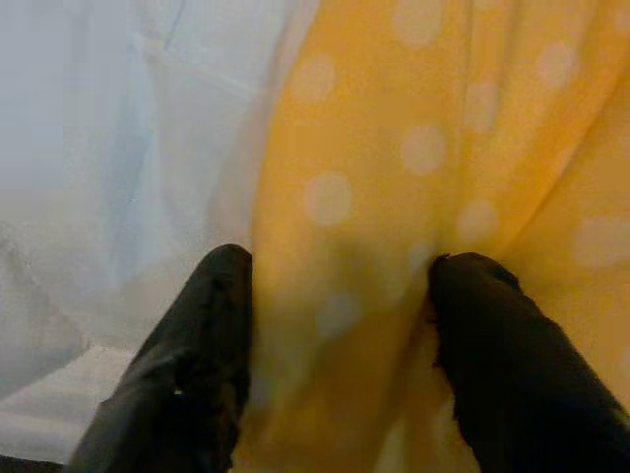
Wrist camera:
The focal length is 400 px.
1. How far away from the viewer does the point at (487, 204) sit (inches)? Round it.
Approx. 4 inches.
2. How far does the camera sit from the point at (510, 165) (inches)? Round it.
Approx. 4 inches.
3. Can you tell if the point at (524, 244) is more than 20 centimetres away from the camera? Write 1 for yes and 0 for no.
0
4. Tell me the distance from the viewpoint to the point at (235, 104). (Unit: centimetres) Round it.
Approx. 10 centimetres.
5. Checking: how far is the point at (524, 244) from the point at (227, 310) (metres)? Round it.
Approx. 0.07 metres.
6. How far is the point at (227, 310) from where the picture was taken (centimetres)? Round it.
Approx. 7 centimetres.
